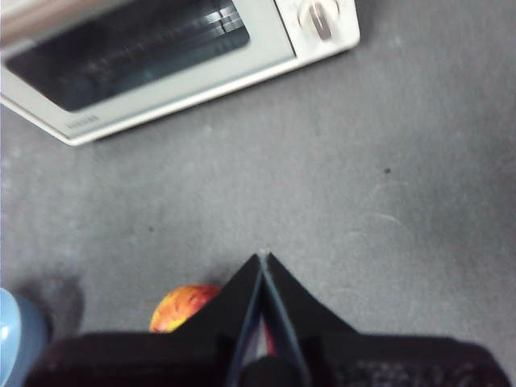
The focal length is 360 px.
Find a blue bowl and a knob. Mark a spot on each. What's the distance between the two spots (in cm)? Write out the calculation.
Blue bowl: pixel (24, 334), depth ≈ 32.8 cm
Knob: pixel (318, 14), depth ≈ 31.8 cm
Gap across the image ≈ 38.7 cm
Depth gap = 32.8 − 31.8 = 1.0 cm
Total distance = √(gap across the image² + depth gap²) = √(38.7² + 1.0²) = 38.7 cm
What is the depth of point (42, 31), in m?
0.297
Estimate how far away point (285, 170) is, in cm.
36.3
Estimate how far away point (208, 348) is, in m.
0.055
